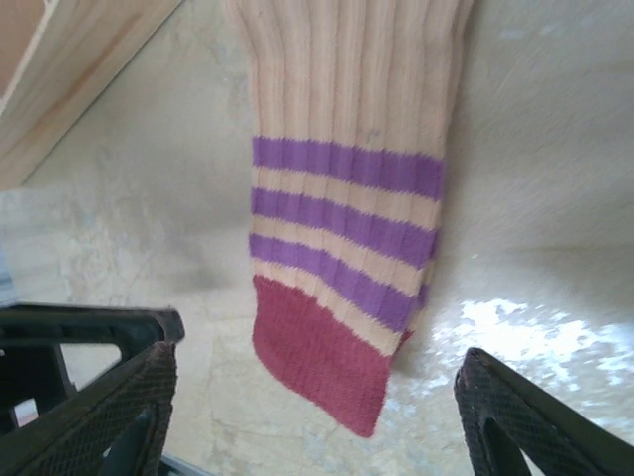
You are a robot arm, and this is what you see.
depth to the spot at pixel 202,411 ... 28cm
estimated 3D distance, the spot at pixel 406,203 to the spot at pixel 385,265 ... 2cm
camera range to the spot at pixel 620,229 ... 10cm
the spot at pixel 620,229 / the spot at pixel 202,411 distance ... 27cm
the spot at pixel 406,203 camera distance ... 13cm
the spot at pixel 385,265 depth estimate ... 13cm
